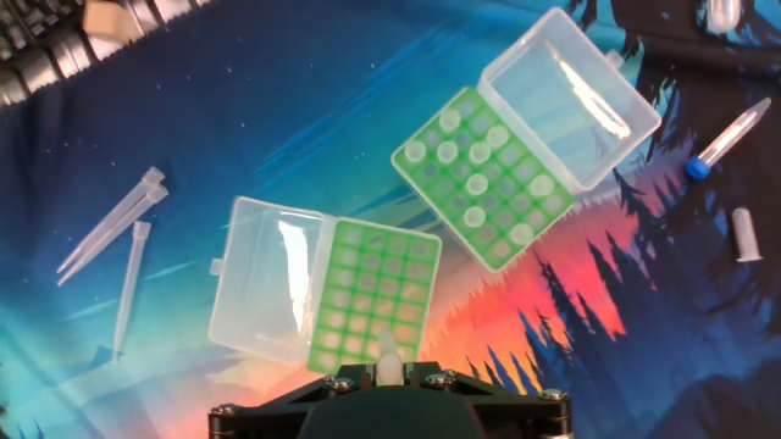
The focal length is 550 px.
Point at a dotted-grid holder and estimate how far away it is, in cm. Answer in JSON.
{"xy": [465, 160], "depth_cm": 42.9}
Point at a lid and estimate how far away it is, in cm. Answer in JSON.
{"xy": [570, 105], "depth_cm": 55.8}
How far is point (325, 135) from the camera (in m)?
0.568
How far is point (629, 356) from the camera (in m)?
0.557
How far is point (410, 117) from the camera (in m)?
0.565
